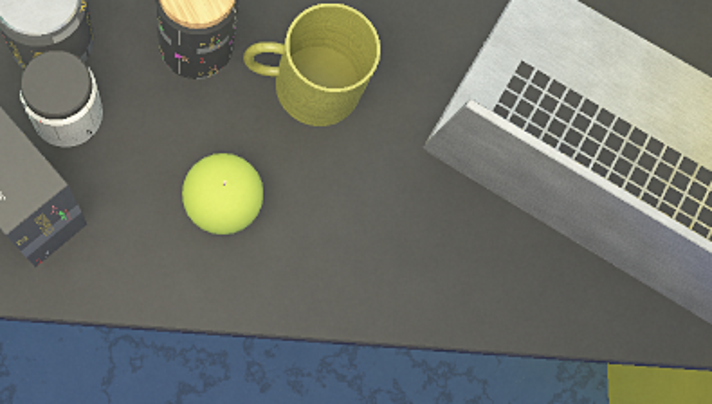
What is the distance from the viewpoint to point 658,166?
1.023 m

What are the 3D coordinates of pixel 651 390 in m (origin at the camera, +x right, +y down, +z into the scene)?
(0.473, 0.301, 1.656)

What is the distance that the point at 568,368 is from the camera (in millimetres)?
1815

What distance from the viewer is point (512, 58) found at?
1.026m

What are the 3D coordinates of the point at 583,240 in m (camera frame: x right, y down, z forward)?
(0.220, 0.036, 0.980)

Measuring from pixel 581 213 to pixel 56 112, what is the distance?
1.568 feet

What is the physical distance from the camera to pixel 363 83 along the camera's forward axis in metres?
0.895

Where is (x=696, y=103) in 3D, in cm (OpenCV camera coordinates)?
(35.3, -10.4, 104.8)

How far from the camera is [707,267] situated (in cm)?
83.0

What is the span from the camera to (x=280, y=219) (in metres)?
0.958

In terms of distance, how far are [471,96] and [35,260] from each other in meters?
0.465

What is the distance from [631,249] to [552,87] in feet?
0.665

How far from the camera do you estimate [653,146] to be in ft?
3.371

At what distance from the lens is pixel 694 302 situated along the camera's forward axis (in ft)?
3.152

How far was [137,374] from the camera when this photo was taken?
5.516ft
